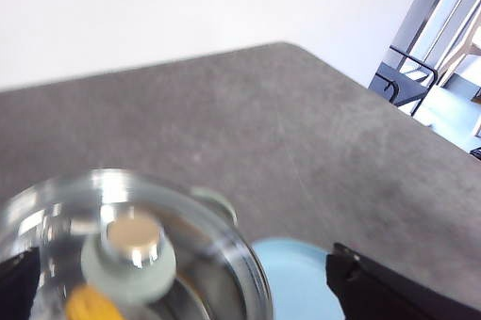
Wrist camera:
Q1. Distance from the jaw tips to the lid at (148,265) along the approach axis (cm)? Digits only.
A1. 15

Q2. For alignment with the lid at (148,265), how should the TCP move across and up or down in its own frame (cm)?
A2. left by 3 and down by 10

